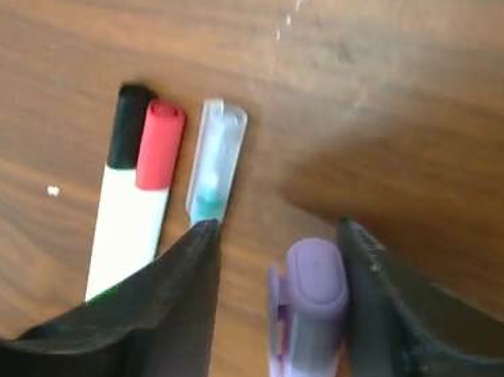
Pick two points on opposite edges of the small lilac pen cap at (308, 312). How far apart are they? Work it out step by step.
Physical size: about 3.2 cm
Endpoints: (306, 239), (310, 372)
Size in the image = sqrt((310 - 306)^2 + (372 - 239)^2) = 133 px
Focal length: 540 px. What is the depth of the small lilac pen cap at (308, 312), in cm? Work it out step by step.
Depth = focal length * physical size / size in the image = 540 * 3.2 / 133 = 13.0 cm
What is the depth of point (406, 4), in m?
0.123
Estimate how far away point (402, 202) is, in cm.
14.4
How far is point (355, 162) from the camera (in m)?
0.147
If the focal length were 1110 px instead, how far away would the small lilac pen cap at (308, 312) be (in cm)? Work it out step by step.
Depth = focal length * physical size / size in the image = 1110 * 3.2 / 133 = 26.7 cm
